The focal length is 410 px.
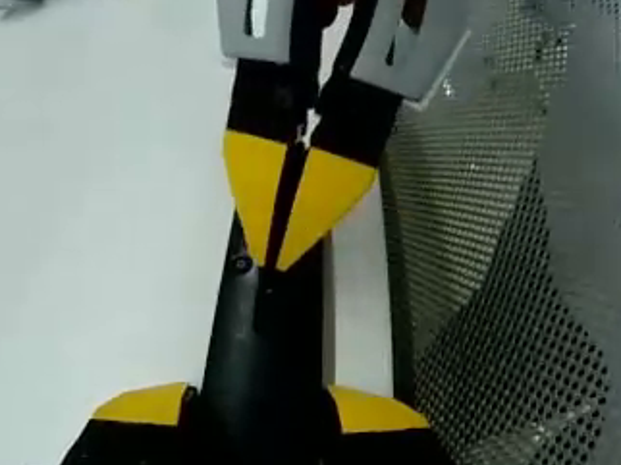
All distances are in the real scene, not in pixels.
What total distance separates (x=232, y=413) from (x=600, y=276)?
0.129m

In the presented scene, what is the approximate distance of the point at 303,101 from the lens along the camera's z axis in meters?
0.120

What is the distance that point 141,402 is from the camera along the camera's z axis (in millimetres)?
93

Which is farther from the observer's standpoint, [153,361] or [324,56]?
[324,56]

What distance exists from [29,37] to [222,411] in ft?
1.491

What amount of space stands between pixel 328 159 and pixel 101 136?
173 millimetres

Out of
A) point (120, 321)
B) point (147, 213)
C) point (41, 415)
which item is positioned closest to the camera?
point (41, 415)

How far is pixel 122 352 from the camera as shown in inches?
5.49

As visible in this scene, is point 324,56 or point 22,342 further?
point 324,56

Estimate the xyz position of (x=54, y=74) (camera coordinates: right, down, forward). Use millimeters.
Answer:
(-215, -130, 276)

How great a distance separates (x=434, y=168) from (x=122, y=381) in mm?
177

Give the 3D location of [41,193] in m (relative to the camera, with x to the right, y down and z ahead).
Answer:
(-0.146, -0.018, 0.187)

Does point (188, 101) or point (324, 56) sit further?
point (324, 56)

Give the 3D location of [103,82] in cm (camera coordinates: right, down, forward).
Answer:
(-15.8, -11.4, 26.8)

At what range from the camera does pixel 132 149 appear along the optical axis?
0.711 ft

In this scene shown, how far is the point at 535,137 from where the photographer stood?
0.159 m

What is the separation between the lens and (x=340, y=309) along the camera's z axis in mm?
161

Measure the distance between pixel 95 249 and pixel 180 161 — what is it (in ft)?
0.233

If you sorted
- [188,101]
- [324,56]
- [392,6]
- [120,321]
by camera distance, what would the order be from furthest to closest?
1. [324,56]
2. [188,101]
3. [120,321]
4. [392,6]

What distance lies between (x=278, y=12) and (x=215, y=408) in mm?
116

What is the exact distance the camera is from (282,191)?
0.131 metres

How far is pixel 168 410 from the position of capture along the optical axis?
0.301ft

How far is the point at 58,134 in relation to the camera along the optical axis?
222 mm
